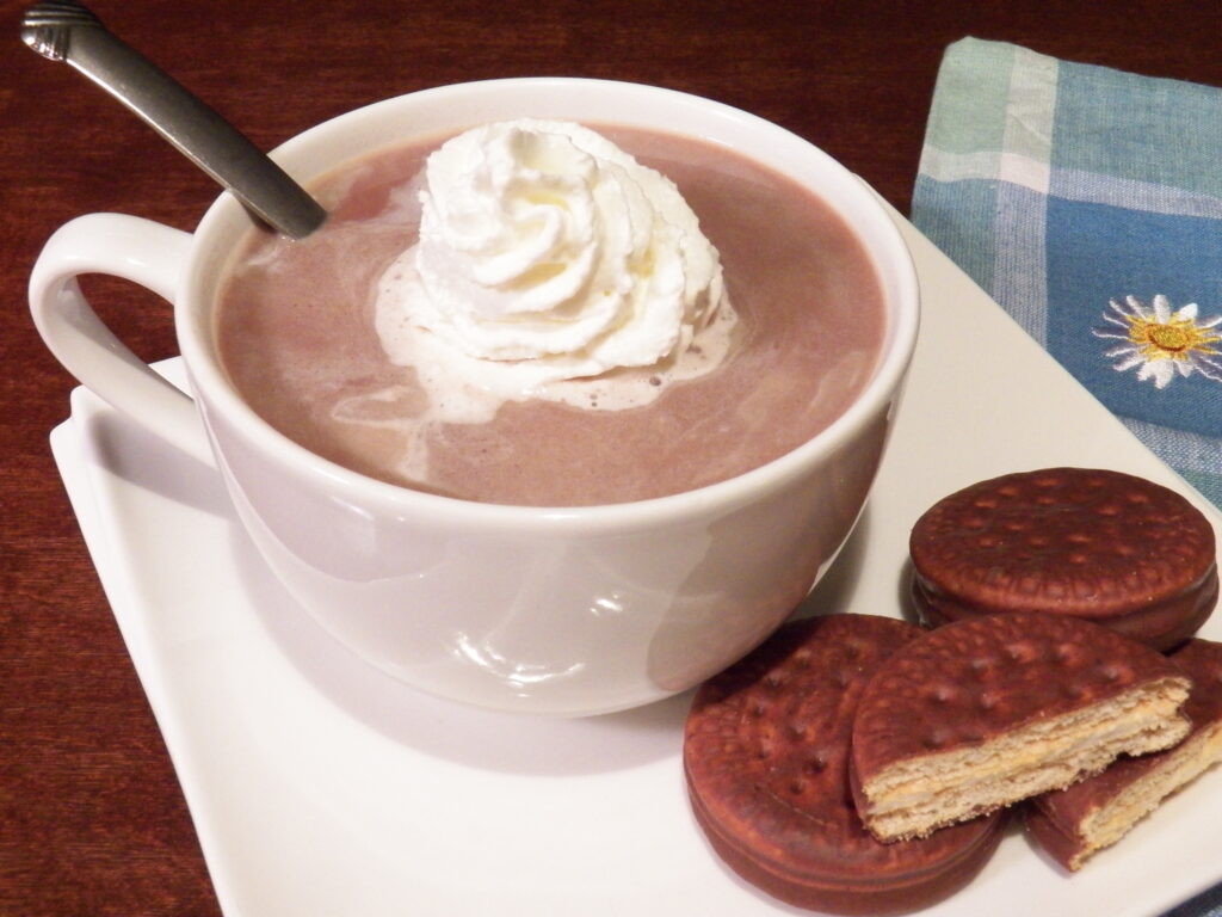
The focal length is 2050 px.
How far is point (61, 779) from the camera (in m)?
0.35
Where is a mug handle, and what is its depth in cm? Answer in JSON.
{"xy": [88, 330], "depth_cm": 35.1}
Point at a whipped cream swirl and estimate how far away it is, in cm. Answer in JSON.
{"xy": [551, 271], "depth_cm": 32.6}
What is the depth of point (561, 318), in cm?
32.3
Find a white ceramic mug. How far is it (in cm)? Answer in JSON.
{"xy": [481, 555], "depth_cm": 28.9}
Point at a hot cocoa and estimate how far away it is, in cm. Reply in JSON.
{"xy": [550, 441], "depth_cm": 31.0}
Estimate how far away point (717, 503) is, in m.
0.29
